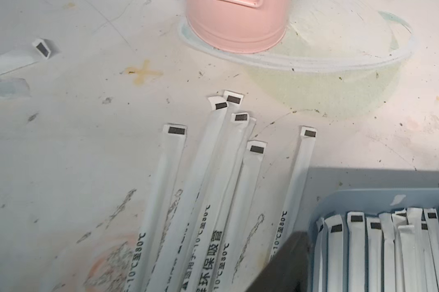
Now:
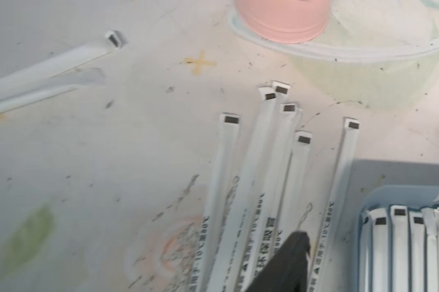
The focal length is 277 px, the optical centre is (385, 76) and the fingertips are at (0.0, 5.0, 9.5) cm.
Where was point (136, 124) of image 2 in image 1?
[65, 138]
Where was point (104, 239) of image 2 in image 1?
[16, 266]
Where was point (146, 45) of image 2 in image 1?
[81, 54]
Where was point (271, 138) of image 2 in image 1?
[221, 148]
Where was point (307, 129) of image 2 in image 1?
[260, 139]
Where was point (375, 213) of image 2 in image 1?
[330, 220]
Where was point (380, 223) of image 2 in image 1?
[336, 231]
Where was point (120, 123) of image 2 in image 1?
[45, 136]
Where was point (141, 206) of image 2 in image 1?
[64, 226]
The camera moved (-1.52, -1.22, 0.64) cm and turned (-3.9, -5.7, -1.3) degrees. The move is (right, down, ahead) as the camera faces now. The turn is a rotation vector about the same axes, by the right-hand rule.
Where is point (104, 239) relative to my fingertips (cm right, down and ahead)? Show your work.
Match in image 1: (16, 266)
Lens distortion: small
Corrected for the turn = (16, 266) rotated by (3.9, 5.7, 1.3) degrees = (92, 214)
Disparity in y = 214 − 239 = -25 px
Pixels from centre = 214 − 76 = 138 px
Depth = (focal length × move down − pixels from centre × move ahead) ÷ disparity = (277 × (-1.22) − 138 × 0.64) ÷ (-25) = (-337.94 − 88.32) ÷ (-25) = -426.26 ÷ (-25) = 17.1 cm
Right of the camera ≈ -17.5 cm
Down from the camera ≈ 9.5 cm
From the fingertips = (right, down, depth) − fingertips = (-17.5, 9.5, 17.1) − (0.0, 5.0, 9.5) = (-17.5, 4.5, 7.6) cm
Would the fingertips close on that exact spot? no
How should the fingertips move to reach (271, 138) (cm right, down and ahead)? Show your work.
Match in image 1: (221, 148)
Lens distortion: small
Corrected for the turn = (221, 148) rotated by (3.9, 5.7, 1.3) degrees = (257, 122)
Disparity in y = 122 − 138 = -16 px
Pixels from centre = 122 − 76 = 46 px
Depth = (focal length × move down − pixels from centre × move ahead) ÷ disparity = (277 × (-1.22) − 46 × 0.64) ÷ (-16) = (-337.94 − 29.44) ÷ (-16) = -367.38 ÷ (-16) = 23.0 cm
Right of the camera ≈ -9.4 cm
Down from the camera ≈ 4.8 cm
From the fingertips = (right, down, depth) − fingertips = (-9.4, 4.8, 23.0) − (0.0, 5.0, 9.5) = (-9.4, -0.2, 13.5) cm
Would the fingertips close on that exact spot? no
